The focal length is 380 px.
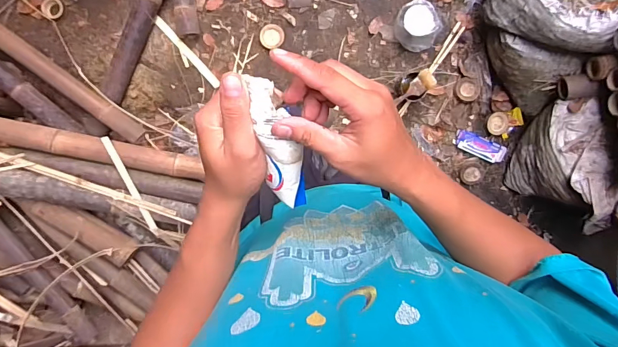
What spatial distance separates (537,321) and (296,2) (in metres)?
1.389

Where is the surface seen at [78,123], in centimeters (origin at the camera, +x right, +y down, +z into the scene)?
(-79.7, -17.6, 144.6)

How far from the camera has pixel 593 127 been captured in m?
1.154

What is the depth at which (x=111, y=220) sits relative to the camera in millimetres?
1487

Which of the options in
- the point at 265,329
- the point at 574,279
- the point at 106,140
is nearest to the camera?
the point at 265,329

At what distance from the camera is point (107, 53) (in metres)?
1.454

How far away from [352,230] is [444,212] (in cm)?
12.8

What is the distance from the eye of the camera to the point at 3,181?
130.1 cm

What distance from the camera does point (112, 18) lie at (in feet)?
4.744

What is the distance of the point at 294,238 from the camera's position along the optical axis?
0.439 meters

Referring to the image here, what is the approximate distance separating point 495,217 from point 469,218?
1.25 inches

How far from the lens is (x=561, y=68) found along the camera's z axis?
115.9 cm

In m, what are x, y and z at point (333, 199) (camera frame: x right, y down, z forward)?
(0.040, 0.039, 0.579)

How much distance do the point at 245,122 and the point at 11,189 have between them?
51.15 inches

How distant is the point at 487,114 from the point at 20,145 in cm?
160.3

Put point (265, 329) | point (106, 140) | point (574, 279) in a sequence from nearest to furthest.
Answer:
point (265, 329) < point (574, 279) < point (106, 140)

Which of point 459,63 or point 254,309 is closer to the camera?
point 254,309

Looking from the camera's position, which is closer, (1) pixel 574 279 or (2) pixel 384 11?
(1) pixel 574 279

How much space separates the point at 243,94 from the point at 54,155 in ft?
4.166

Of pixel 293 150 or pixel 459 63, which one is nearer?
pixel 293 150

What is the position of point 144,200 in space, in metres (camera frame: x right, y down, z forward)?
(-0.551, 0.090, 1.384)

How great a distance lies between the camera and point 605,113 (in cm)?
112.2

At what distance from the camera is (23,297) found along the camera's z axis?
1.459m
